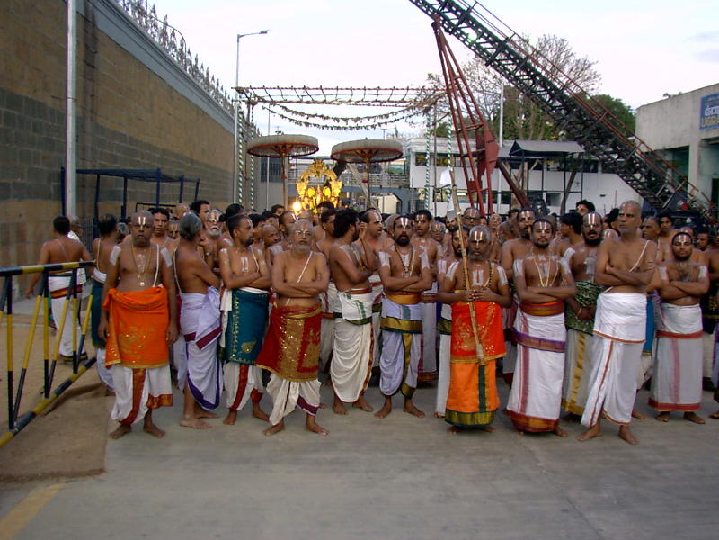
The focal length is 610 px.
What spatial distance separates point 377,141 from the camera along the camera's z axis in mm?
13633

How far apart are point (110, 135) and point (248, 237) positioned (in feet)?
34.3

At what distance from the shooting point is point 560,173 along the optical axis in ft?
110

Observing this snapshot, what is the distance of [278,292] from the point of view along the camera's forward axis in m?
5.18

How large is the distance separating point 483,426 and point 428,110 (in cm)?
1937

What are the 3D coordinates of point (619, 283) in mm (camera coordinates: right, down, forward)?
(2222, 111, 5172)

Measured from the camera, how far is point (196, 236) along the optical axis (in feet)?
17.4

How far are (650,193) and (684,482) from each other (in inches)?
697

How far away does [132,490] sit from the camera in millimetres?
4027

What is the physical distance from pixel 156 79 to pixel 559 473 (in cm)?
1686

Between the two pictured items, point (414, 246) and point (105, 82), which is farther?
point (105, 82)

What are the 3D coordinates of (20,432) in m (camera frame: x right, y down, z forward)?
(-2.79, 1.34, 4.98)

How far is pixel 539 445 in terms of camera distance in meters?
5.04

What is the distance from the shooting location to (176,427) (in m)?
5.29

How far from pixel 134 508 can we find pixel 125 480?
1.57 feet

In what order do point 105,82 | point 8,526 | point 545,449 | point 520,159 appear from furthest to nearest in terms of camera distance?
point 520,159 → point 105,82 → point 545,449 → point 8,526

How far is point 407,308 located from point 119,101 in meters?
11.9

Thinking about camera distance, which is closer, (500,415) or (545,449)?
(545,449)

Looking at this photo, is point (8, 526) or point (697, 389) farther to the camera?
point (697, 389)

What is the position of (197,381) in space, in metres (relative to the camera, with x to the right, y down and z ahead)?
(-1.43, 0.98, 5.34)

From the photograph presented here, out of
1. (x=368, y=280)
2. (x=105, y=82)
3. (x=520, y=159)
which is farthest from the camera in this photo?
(x=520, y=159)

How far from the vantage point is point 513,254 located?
6.58 metres

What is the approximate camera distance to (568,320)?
5.86 metres
